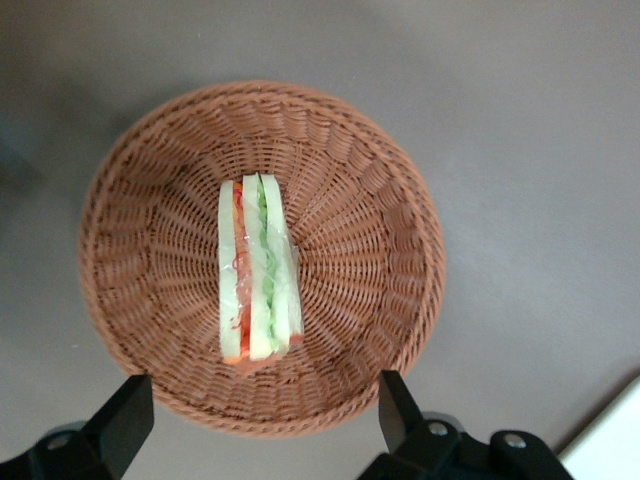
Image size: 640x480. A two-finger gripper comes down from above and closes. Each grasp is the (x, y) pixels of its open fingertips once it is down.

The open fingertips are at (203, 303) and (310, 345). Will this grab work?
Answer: Yes

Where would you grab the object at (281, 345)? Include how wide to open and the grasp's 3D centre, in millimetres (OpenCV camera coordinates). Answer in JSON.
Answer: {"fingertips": [[203, 323], [318, 309]], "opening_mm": 79, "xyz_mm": [-42, 48, 261]}

